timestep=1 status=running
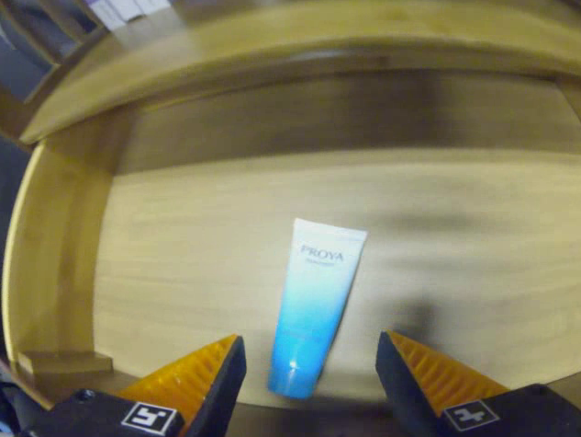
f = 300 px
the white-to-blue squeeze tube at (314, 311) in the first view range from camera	7.6 inches
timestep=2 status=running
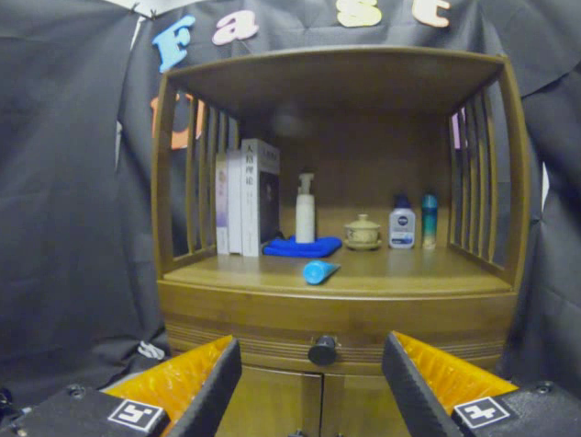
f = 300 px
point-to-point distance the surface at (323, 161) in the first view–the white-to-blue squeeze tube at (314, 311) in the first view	5.1 inches
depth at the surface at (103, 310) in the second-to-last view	9.5 inches
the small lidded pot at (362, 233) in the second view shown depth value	25.0 inches
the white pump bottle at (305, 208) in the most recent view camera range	26.8 inches
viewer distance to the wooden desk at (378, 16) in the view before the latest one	4.4 inches
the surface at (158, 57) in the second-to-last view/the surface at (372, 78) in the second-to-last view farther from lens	The surface at (372, 78) in the second-to-last view
